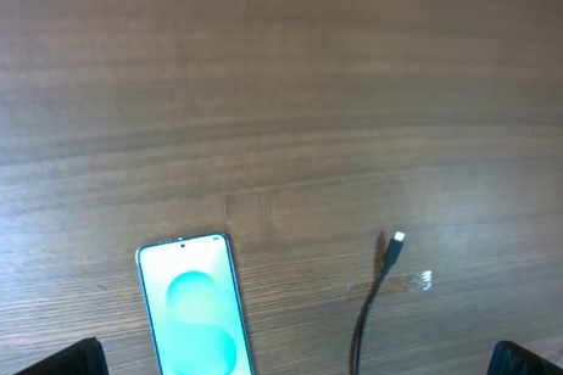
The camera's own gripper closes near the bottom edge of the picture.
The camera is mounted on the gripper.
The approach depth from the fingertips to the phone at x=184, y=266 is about 18.9 centimetres.
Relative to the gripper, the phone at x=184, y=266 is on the left.
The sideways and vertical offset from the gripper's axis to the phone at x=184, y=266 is 9.2 centimetres to the left and 9.5 centimetres down.
